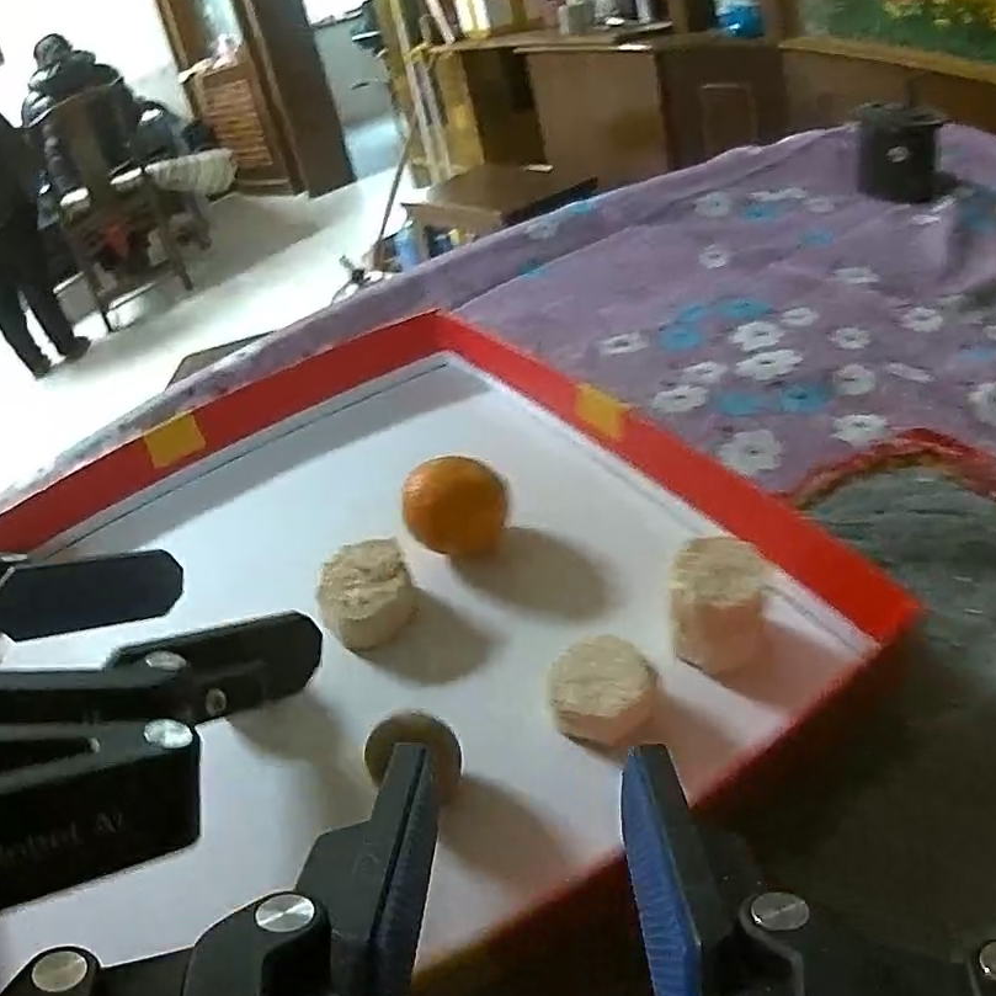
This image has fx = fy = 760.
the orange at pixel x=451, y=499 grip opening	32 mm
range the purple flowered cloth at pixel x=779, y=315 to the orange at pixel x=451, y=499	207 mm
